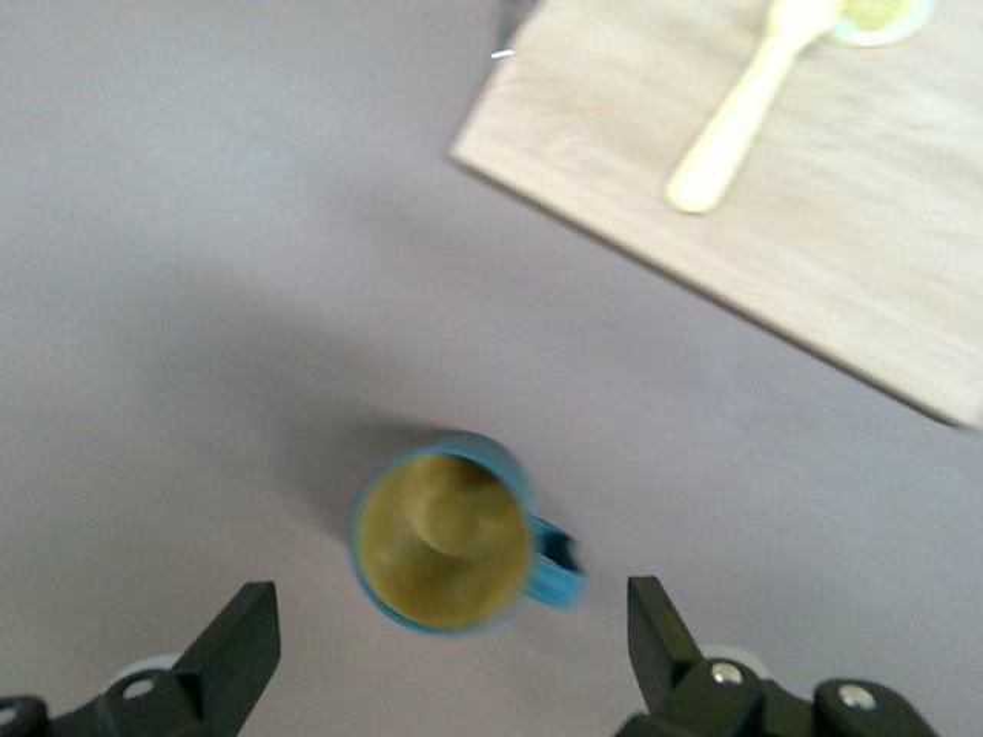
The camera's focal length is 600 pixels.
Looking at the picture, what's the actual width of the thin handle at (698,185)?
It measures about 1.0 inches.
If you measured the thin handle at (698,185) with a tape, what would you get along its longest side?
close to 4.1 inches
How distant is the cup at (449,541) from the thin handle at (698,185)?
Somewhere around 9.6 inches.
